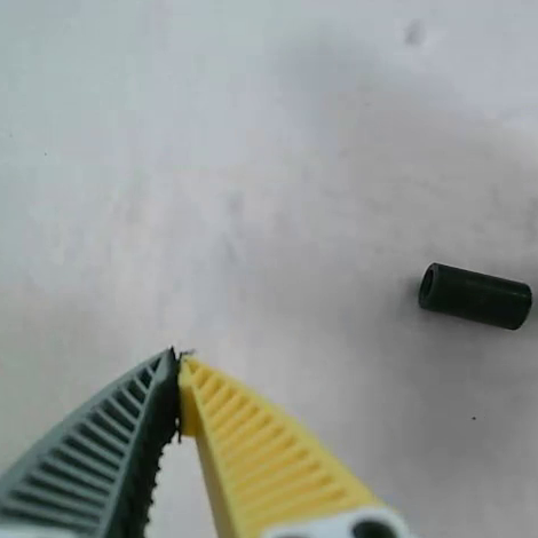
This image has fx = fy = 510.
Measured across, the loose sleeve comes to 17 millimetres.
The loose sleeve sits 186 millimetres from the camera.
